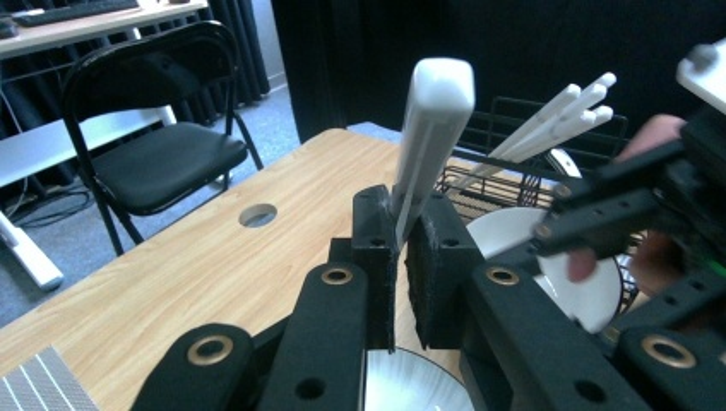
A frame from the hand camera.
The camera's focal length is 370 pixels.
What's the range from the camera to pixel (336, 43)? Use inches. Answer in JSON.

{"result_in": 56.6}

What's the range from the camera to pixel (115, 300)? Use inches. Answer in JSON.

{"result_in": 15.2}

What's the range from the camera to pixel (154, 160)? Use inches. Answer in JSON.

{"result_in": 40.0}

What's the range from the camera to pixel (348, 136)? Use inches. Answer in JSON.

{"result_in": 25.3}

